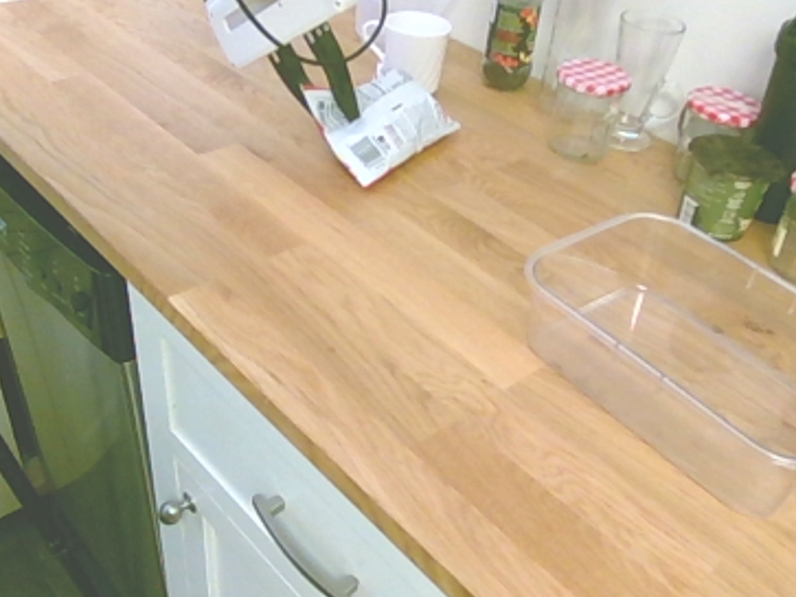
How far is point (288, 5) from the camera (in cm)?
83.9
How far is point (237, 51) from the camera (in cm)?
92.3
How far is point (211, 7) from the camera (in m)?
0.907
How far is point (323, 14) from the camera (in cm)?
81.9
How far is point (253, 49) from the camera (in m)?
0.906
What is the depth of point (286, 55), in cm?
90.4
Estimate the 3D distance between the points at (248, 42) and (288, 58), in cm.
4.4
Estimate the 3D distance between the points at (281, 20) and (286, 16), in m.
0.009
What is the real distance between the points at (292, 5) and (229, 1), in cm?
9.1
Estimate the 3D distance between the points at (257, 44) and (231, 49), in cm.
4.5
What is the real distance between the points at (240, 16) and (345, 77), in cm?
13.2
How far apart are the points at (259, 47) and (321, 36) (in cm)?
8.7
